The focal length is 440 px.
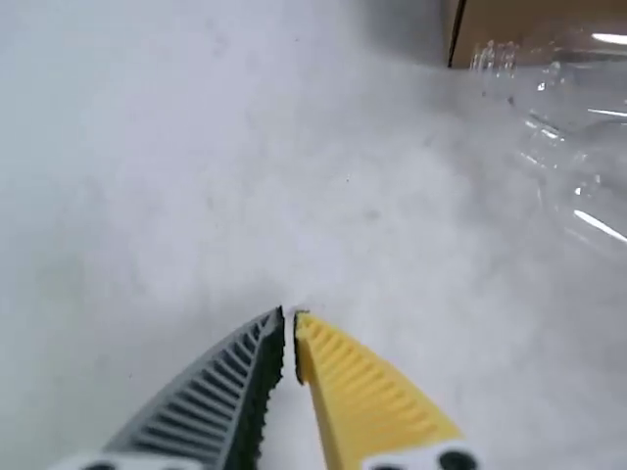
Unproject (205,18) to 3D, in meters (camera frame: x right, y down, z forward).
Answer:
(-0.045, -0.095, 0.198)

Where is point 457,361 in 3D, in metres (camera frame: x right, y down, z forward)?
(0.051, 0.044, 0.150)

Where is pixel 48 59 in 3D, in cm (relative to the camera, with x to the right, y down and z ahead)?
(-11.7, -7.9, 20.3)

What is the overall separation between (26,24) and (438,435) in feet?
0.799

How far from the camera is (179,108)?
0.188 m

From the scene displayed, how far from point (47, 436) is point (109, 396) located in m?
0.026

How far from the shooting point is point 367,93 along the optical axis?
0.596 ft

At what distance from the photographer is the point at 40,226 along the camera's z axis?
7.05 inches

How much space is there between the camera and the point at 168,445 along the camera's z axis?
0.082 meters

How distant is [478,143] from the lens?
17.1 centimetres

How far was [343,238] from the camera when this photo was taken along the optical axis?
16.6 centimetres

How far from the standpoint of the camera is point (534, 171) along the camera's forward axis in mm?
165

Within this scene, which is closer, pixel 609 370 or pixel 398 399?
pixel 398 399

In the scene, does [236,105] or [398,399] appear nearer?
[398,399]

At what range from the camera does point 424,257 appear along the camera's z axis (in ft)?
0.527

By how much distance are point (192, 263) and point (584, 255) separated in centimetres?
14.1

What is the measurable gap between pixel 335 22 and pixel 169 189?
101mm

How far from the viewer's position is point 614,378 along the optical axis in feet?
0.475

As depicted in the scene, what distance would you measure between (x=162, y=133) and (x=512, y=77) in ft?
0.468

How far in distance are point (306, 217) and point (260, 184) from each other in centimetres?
2.3

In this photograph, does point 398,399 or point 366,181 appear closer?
point 398,399
